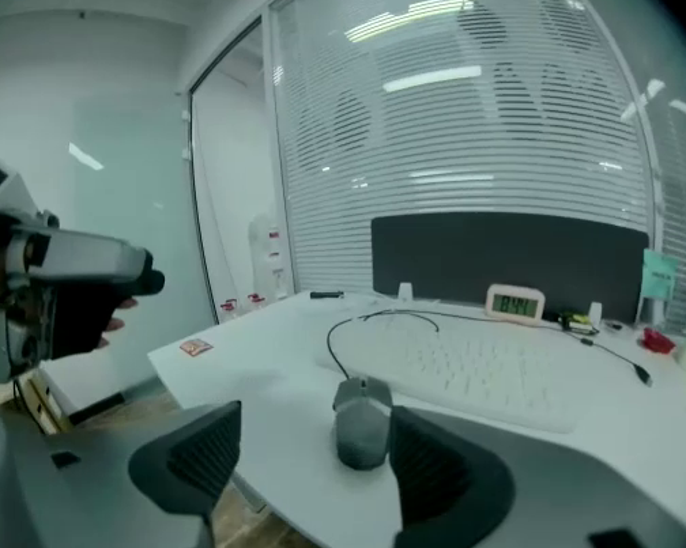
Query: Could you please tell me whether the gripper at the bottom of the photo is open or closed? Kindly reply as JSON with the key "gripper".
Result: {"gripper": "open"}
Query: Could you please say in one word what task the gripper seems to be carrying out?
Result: Grasping
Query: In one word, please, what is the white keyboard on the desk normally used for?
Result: Typing
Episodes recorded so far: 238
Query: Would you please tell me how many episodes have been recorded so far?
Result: So far, 238 episodes have been recorded.
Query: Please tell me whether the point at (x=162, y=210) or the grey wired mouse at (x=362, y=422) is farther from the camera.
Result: point at (x=162, y=210)
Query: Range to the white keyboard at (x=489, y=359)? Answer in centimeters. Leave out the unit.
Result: 26.9
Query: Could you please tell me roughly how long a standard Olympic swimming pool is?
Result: A standard Olympic swimming pool is 50 metres long.
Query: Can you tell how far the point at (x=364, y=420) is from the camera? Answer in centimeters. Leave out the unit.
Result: 15.6
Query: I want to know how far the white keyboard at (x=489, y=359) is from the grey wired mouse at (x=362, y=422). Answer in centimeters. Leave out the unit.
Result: 23.6
